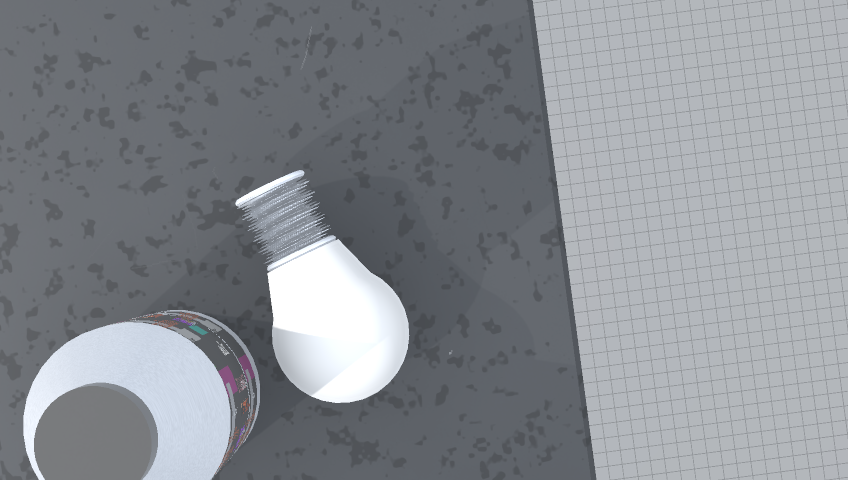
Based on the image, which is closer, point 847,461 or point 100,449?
point 100,449

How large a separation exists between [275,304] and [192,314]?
0.100 feet

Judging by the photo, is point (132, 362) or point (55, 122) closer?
point (132, 362)

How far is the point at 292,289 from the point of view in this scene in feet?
2.20

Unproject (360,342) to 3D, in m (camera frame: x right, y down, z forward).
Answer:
(-0.020, 0.033, 0.663)

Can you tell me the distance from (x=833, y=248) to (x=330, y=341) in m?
0.89

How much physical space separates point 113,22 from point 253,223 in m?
0.09

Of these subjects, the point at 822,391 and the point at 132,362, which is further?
the point at 822,391

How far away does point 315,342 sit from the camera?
66.3 centimetres

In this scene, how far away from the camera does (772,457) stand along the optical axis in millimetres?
1489

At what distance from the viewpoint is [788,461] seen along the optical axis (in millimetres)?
1489

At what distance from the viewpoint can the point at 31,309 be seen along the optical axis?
27.84 inches

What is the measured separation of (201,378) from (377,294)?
10.8 cm

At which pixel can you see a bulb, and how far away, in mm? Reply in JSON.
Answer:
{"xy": [324, 301], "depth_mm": 665}

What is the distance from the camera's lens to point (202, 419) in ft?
1.87

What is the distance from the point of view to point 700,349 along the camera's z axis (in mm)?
1489

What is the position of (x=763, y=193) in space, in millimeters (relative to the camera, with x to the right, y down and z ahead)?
(244, -33, 1490)

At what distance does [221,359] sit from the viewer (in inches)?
24.49
